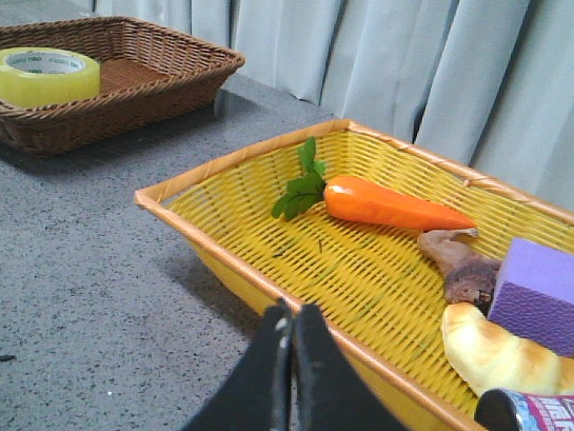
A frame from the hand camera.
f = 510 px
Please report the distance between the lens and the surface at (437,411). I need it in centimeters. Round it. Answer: The depth is 24 cm.
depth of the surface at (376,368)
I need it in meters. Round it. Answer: 0.26 m or so.
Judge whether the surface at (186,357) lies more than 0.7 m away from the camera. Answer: No
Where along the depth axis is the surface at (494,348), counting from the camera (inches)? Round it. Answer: About 13 in from the camera.
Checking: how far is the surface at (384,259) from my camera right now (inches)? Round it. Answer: Maybe 18 in.
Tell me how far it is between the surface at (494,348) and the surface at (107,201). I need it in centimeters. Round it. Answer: That's roughly 34 cm.
